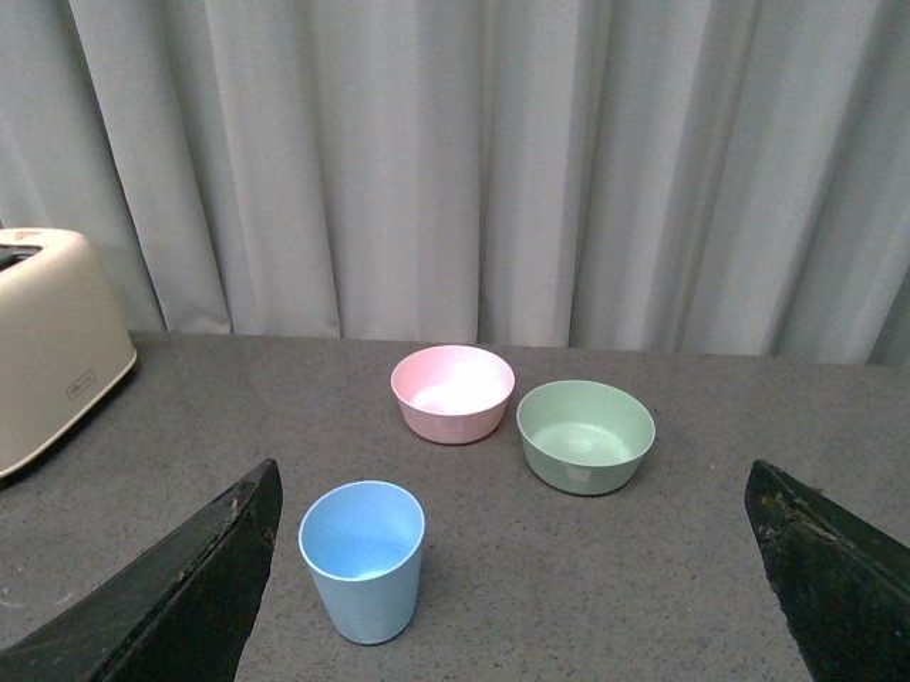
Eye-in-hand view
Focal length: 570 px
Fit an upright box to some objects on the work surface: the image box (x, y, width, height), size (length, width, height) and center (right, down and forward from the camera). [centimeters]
- blue cup: [299, 480, 126, 165], [7.6, 7.5, 8.1], [-5.8, 15.0, 36.7] cm

